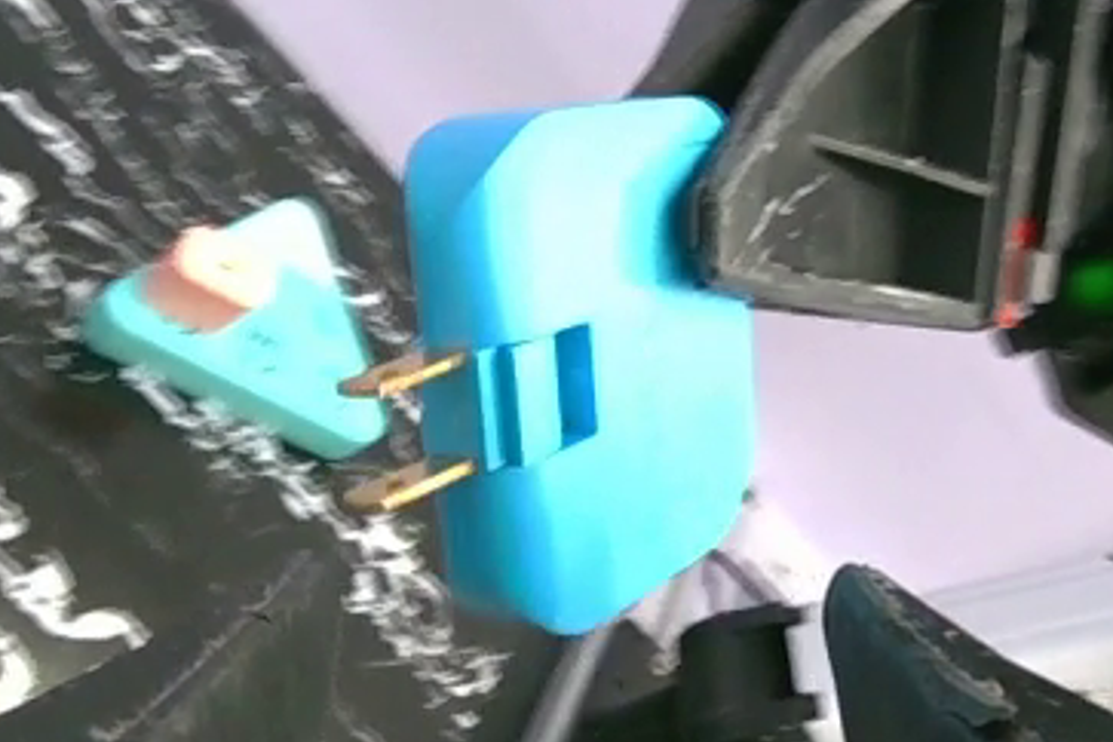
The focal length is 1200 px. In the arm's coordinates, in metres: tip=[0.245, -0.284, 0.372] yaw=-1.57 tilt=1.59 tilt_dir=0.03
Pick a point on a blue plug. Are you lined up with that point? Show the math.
Blue plug: pixel (584, 378)
Going straight down, the gripper lands at: (584, 592)
Offset right in the image: about -0.013 m
Offset up in the image: about 0.019 m
Image right, in the arm's axes = (cos(yaw), sin(yaw)) = (cos(-1.57), sin(-1.57)) = (0.001, -1.000)
Image up, in the arm's axes = (-sin(yaw), cos(yaw)) = (1.000, 0.001)
Move = offset right * image right + offset up * image up = -0.013 * (0.001, -1.000) + 0.019 * (1.000, 0.001) = (0.019, 0.013) m
Target = tip + move = (0.245, -0.284) + (0.019, 0.013) = (0.264, -0.271) m
Distance to move = sqrt(0.019^2 + 0.013^2) = 0.023 m
Lined up (within 0.02 m)? 0.023 >= 0.02, so no
